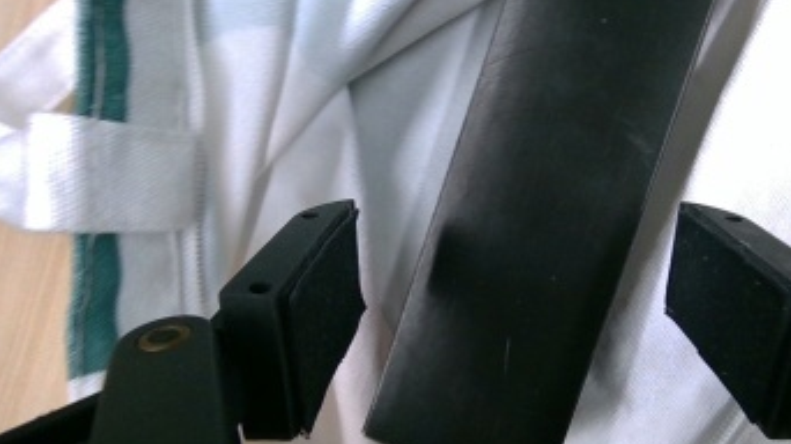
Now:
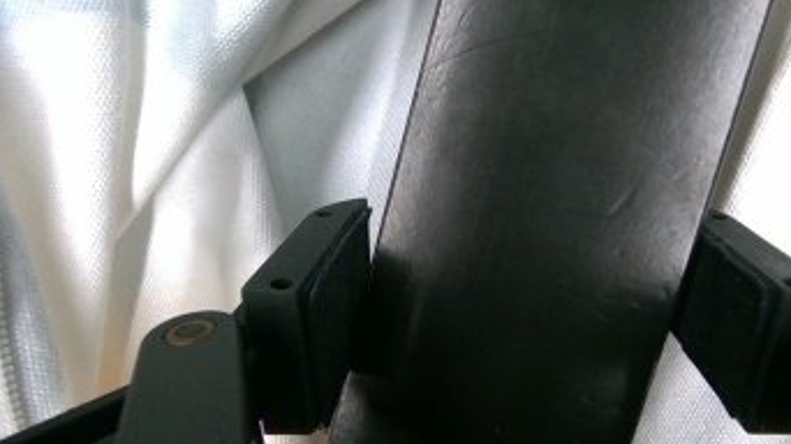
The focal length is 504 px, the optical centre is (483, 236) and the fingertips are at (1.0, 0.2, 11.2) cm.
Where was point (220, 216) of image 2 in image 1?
[321, 180]
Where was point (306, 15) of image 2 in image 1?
[397, 36]
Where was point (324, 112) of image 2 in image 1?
[401, 108]
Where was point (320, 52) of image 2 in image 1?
[400, 65]
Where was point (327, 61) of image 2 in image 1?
[404, 72]
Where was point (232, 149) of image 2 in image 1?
[337, 129]
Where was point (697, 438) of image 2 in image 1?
[667, 355]
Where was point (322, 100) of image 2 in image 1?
[399, 100]
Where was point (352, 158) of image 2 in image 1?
[418, 143]
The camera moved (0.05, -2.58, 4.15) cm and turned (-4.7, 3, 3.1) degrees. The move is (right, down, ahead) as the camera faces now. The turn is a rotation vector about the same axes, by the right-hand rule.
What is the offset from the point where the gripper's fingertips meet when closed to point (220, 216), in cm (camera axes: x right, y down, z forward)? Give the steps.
Same point in image 1: (321, 180)
Lens distortion: small
With the camera's turn undone = (321, 180) rotated by (4.7, -3, -3.1) degrees = (285, 146)
Parallax in y = 146 − 216 = -70 px
Pixels from centre = 146 − 236 = -90 px
Depth = (focal length × move down − pixels from centre × move ahead) ÷ parallax = (504 × (-2.58) − (-90) × 4.15) ÷ (-70) = (-1300.32 − (-373.5)) ÷ (-70) = -926.82 ÷ (-70) = 13.2 cm
Right of the camera = (x − centre x) × depth ÷ focal length = (220 − 483) × 13.2 ÷ 504 = -6.9 cm
Down from the camera = (y − centre y) × depth ÷ focal length = (216 − 236) × 13.2 ÷ 504 = -0.5 cm
Offset = (right, down, depth) − fingertips = (-6.9, -0.5, 13.2) − (1.0, 0.2, 11.2) = (-7.9, -0.7, 2.0) cm
Between the fingers? no
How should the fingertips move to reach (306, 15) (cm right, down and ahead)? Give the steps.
Same point in image 1: (397, 36)
Lens distortion: small
With the camera's turn undone = (397, 36) rotated by (4.7, -3, -3.1) degrees = (353, -10)
Parallax in x = 353 − 306 = 47 px
Pixels from centre = 353 − 483 = -130 px
Depth = (focal length × move right − pixels from centre × move ahead) ÷ parallax = (504 × 0.05 − (-130) × 4.15) ÷ 47 = (25.2 − (-539.5)) ÷ 47 = 564.7 ÷ 47 = 12.0 cm
Right of the camera = (x − centre x) × depth ÷ focal length = (306 − 483) × 12.0 ÷ 504 = -4.2 cm
Down from the camera = (y − centre y) × depth ÷ focal length = (15 − 236) × 12.0 ÷ 504 = -5.3 cm
Offset = (right, down, depth) − fingertips = (-4.2, -5.3, 12.0) − (1.0, 0.2, 11.2) = (-5.2, -5.5, 0.8) cm
Between the fingers? no
